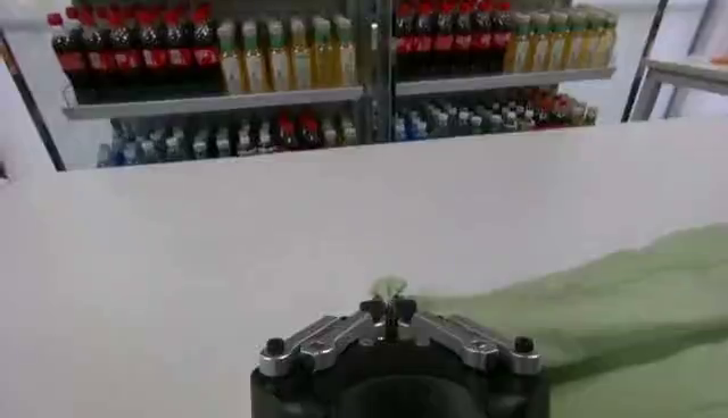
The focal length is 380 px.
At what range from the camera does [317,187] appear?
47.4 cm

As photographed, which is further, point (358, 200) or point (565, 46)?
point (565, 46)

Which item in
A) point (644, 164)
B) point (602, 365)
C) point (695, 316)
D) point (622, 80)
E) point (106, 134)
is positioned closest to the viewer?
point (602, 365)

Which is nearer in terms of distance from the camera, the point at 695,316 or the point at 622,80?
the point at 695,316

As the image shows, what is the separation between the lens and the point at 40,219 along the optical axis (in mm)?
418

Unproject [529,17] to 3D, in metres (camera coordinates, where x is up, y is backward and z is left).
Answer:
(0.680, -1.289, -0.569)

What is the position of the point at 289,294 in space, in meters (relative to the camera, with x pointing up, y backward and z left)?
(-0.068, -0.313, 0.063)

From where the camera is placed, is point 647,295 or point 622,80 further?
point 622,80

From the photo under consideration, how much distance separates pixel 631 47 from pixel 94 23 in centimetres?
256.8

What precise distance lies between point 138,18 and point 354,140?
2.416 feet

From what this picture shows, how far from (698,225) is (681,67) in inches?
44.31

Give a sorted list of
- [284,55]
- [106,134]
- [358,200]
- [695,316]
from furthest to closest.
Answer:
[106,134] → [284,55] → [358,200] → [695,316]

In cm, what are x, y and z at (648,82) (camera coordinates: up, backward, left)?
(45.7, -129.2, -98.6)

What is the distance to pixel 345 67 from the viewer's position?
1.218 m

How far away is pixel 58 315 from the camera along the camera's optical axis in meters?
0.295

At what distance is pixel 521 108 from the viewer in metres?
1.502

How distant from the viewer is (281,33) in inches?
45.04

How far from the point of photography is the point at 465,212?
0.417m

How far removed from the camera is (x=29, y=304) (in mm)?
305

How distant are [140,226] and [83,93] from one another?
979 millimetres

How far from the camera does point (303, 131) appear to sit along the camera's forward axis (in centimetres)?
130.9

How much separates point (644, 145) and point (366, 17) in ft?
2.766

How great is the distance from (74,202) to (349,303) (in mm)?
379
